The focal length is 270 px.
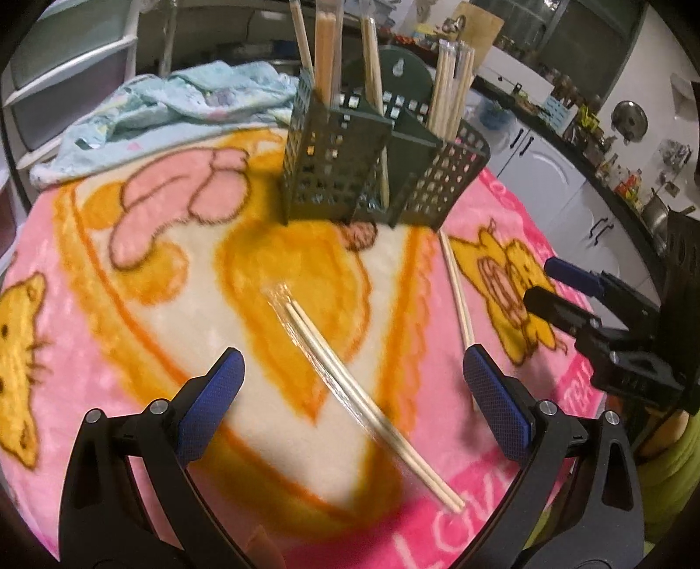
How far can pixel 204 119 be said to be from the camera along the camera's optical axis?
26.9cm

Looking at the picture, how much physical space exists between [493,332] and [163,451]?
0.261 m

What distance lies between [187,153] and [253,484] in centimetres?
31.4

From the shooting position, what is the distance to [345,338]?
180 millimetres

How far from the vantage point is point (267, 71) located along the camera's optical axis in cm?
32.2

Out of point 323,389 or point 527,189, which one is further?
point 527,189

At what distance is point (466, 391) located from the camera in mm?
184

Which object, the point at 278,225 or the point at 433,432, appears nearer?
the point at 433,432

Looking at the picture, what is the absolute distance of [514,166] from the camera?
44.46 inches

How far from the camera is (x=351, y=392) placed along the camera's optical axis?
15.7 centimetres

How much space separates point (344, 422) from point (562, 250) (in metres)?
1.341

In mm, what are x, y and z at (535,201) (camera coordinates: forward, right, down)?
(1174, 1010, -416)

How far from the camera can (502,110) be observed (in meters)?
0.931

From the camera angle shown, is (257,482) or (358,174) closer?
(257,482)

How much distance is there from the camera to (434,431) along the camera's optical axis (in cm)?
15.7

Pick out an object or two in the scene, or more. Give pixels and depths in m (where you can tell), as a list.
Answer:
- crumpled light blue towel (175, 104): 0.242 m
- cluttered counter (590, 131)
- dark green perforated utensil holder (376, 175): 0.213 m
- pink cartoon blanket (131, 306): 0.138 m

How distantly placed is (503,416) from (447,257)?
0.210 meters

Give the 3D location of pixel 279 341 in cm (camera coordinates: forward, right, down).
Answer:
(16.4, -4.4, 4.0)
